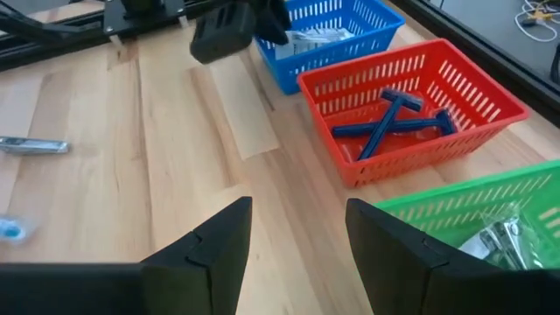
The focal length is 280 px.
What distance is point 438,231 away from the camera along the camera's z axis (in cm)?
21.4

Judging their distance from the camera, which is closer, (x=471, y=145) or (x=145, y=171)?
(x=471, y=145)

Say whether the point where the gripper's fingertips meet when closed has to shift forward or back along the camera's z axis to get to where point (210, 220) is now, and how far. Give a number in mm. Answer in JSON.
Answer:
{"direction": "back", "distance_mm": 28}

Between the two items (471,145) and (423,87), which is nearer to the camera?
(471,145)

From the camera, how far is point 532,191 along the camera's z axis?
0.660 ft

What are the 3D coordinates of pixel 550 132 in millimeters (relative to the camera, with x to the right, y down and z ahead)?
(257, -25, 265)

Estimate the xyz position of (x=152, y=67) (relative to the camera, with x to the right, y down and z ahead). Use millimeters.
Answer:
(-173, -127, 392)

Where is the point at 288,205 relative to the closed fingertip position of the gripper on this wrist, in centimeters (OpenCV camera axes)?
(-0.1, 2.1, 14.0)

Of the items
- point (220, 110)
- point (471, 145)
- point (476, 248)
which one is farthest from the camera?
point (220, 110)

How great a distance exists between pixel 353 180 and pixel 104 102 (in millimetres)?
319

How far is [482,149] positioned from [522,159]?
3.2 cm

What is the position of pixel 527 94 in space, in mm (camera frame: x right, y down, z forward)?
(254, -67, 287)

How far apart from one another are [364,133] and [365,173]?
67mm

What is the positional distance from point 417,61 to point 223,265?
0.958 ft

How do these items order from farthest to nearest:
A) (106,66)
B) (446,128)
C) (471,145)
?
(106,66) → (446,128) → (471,145)

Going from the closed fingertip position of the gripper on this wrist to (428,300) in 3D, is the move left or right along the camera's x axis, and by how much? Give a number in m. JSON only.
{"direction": "right", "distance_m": 0.021}

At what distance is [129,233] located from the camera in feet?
0.813

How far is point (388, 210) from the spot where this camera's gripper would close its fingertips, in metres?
0.097

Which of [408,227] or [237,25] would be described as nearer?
[408,227]

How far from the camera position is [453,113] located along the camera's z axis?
0.888ft

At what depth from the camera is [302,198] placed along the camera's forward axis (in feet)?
0.825

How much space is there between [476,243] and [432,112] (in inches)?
5.44

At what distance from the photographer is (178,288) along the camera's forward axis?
0.044 meters

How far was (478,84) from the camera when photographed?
0.245 metres

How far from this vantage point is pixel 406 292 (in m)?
0.066

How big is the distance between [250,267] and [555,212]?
0.742 feet

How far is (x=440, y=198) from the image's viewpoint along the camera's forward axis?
0.185 m
